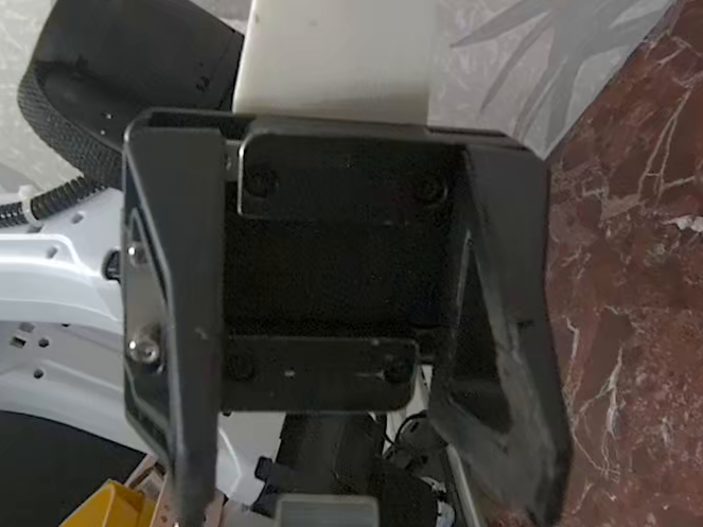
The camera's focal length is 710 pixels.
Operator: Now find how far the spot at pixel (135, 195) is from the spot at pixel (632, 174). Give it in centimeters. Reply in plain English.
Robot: The spot at pixel (135, 195) lies at a distance from the spot at pixel (632, 174) of about 48.8 centimeters.
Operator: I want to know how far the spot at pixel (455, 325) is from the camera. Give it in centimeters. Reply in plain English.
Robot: The spot at pixel (455, 325) lies at roughly 17.2 centimeters from the camera.
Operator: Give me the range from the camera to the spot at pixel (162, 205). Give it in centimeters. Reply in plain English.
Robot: The range from the camera to the spot at pixel (162, 205) is 13.4 centimeters.
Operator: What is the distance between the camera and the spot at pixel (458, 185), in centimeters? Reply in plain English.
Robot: The estimated depth of the spot at pixel (458, 185) from the camera is 16.9 centimeters.
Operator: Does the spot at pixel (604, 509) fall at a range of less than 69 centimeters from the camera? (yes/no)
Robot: yes
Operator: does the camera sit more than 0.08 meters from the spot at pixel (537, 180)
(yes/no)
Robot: yes
